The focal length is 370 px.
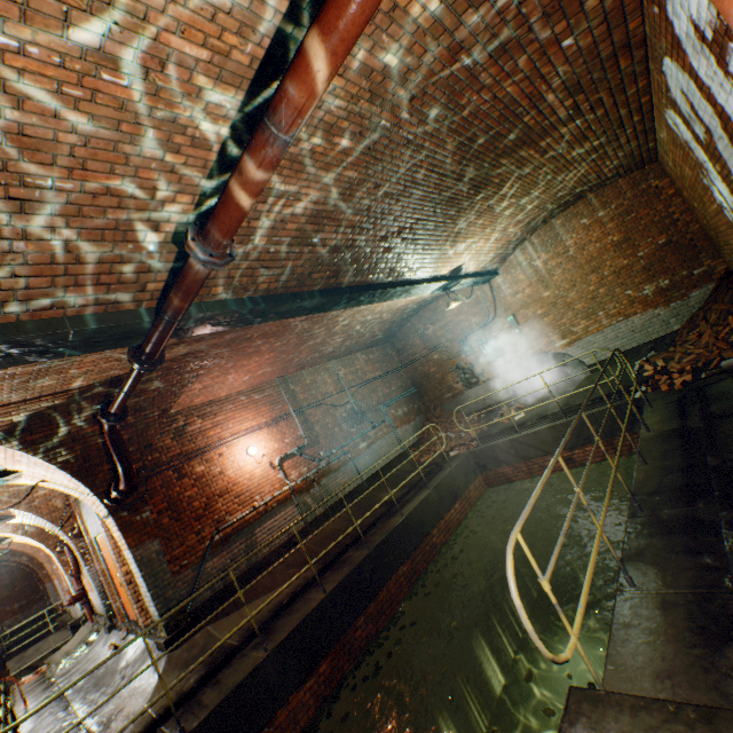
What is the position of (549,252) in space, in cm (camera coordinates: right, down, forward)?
(519, -324, 1041)

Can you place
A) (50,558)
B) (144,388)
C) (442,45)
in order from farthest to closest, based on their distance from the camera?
(50,558) → (144,388) → (442,45)

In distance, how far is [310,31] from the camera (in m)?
1.81

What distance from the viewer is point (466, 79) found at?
335cm

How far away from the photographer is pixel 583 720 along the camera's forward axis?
216 centimetres

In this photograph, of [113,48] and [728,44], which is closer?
[113,48]

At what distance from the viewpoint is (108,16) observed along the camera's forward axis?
1801mm

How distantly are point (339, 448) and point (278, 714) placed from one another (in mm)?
6039

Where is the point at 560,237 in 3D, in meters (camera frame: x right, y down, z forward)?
(5.38, -3.57, 10.15)

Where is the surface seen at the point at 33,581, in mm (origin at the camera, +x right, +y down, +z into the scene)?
(-20681, 13348, 22781)

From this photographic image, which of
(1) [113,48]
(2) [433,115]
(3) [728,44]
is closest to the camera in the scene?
(1) [113,48]

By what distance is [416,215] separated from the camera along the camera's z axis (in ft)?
18.2

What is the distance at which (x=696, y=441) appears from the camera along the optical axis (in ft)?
16.6

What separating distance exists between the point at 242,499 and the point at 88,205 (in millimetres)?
7174

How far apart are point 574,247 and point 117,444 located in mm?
11410

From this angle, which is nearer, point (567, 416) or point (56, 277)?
point (56, 277)

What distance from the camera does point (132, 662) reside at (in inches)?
281

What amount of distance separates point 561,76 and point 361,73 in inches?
96.6

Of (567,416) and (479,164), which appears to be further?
(567,416)

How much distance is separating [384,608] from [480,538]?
378 cm

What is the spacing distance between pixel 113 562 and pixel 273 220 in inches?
352

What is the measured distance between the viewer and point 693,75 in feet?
9.94

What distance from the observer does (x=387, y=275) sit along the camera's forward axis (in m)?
6.70
